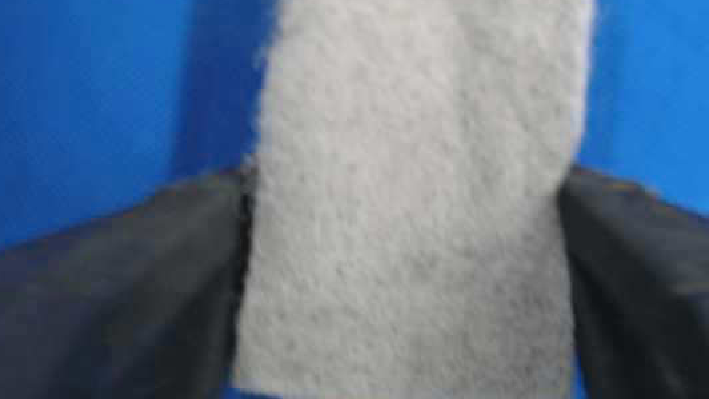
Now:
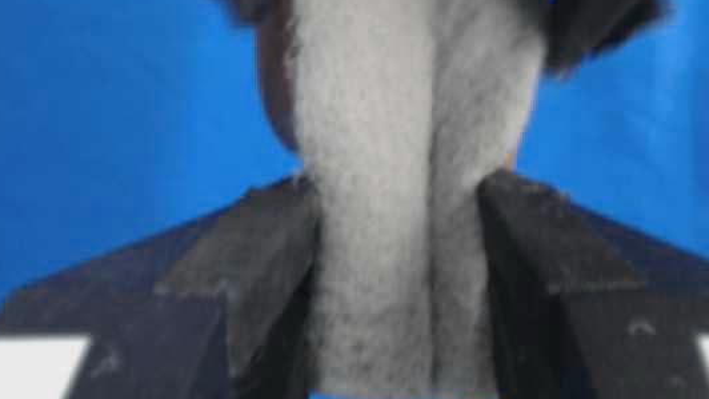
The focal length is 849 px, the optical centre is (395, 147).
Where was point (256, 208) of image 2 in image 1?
on the gripper
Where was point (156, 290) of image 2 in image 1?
on the gripper
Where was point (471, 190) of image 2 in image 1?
moved
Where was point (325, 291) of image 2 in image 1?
moved
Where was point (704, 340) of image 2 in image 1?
on the gripper
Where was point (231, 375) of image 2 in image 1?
on the gripper
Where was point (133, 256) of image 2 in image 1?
on the gripper
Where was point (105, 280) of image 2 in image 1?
on the gripper
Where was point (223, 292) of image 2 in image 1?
on the gripper
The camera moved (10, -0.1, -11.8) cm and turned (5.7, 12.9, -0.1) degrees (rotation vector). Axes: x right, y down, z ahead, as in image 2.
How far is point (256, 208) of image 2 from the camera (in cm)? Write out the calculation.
Match in image 1: it moves with the camera, so can't triangulate
Depth ≈ 12.6 cm
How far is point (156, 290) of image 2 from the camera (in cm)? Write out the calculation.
Match in image 1: it moves with the camera, so can't triangulate
Depth ≈ 9.4 cm
